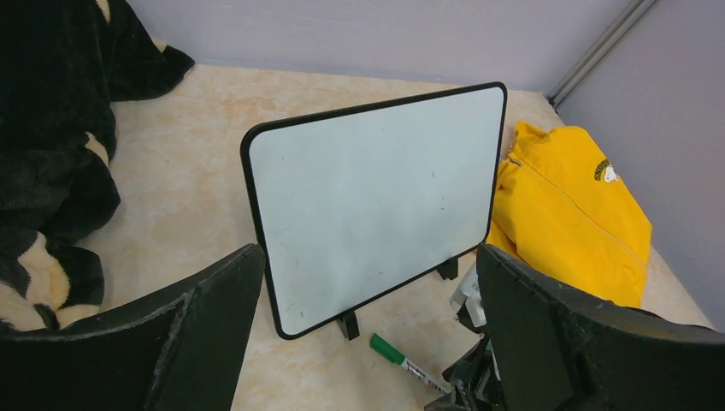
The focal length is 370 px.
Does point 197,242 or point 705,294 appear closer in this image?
point 197,242

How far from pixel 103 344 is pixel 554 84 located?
987 millimetres

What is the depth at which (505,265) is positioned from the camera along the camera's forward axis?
11.8 centimetres

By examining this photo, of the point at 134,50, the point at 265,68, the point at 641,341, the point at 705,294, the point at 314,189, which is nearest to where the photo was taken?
the point at 641,341

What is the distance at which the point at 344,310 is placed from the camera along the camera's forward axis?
1.265 ft

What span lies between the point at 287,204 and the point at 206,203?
0.183m

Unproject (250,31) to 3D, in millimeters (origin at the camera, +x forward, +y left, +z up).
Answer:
(550, 176, 261)

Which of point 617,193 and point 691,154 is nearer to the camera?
point 617,193

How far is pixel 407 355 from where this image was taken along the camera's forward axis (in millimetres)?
408

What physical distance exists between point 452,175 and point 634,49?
620 mm

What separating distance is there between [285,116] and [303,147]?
289mm

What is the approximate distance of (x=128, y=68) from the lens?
461 millimetres

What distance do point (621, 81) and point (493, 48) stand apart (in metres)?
0.292

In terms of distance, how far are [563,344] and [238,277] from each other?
0.094m

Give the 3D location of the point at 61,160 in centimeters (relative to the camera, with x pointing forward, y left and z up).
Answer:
(30.6, 25.7, 3.8)

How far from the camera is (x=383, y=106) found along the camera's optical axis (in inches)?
12.70

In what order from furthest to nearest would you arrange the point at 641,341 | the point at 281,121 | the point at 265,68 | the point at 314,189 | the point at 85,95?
the point at 265,68 > the point at 85,95 > the point at 314,189 > the point at 281,121 > the point at 641,341

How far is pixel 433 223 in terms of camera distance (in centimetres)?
41.6

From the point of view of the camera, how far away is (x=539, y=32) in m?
0.716

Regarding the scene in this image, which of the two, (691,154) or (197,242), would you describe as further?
(691,154)

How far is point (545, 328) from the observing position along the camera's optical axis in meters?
0.091

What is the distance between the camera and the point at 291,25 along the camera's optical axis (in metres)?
0.560

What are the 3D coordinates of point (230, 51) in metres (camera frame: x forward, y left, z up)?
(0.567, 0.213, 0.237)
